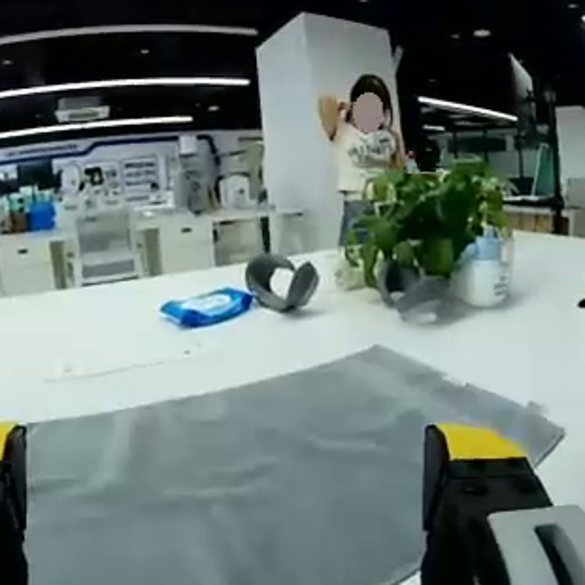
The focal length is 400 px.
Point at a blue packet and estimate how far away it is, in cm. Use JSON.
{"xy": [206, 308], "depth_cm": 78.9}
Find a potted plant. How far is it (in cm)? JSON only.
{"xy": [425, 217], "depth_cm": 72.3}
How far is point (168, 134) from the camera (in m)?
6.13
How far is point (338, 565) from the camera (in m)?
0.21
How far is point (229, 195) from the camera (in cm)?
384.5
